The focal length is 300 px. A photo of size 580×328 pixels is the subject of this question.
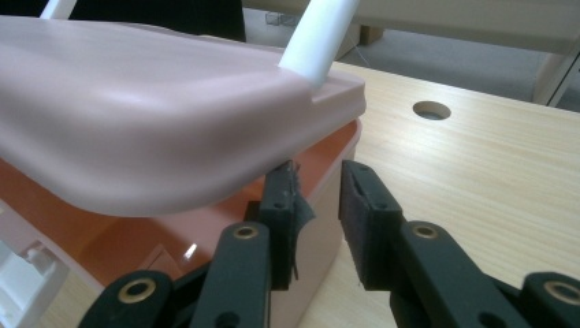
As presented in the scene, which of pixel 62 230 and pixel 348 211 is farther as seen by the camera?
pixel 62 230

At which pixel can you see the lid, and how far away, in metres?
(137, 129), 0.069 metres

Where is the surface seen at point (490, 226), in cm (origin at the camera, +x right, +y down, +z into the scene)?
(18.1, 5.6, 26.7)

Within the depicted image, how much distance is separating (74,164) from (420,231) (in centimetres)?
8.8

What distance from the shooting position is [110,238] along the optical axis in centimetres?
26.9

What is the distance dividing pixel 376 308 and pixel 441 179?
0.526 ft

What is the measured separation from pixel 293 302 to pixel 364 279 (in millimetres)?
124

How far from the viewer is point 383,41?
7.107 feet

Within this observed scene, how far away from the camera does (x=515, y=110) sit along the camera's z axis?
401 mm

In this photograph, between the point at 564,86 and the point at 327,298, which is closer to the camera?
the point at 327,298

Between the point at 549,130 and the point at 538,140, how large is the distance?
2.9cm

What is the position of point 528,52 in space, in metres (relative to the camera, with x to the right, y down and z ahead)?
(1.562, -0.728, 1.928)

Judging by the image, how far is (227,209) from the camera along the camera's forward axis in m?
0.289

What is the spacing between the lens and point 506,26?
1.218 metres

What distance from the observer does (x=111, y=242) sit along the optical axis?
0.872ft

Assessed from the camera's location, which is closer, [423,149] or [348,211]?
[348,211]

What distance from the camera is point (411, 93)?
17.47 inches

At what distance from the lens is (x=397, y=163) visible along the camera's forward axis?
0.333m
